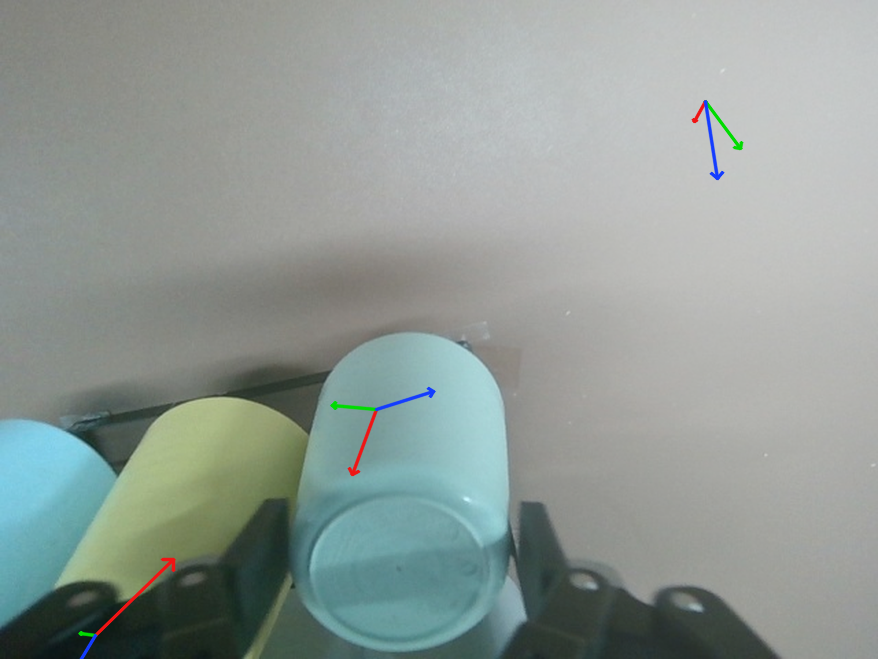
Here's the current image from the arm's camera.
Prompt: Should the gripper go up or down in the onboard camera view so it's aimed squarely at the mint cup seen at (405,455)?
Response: up

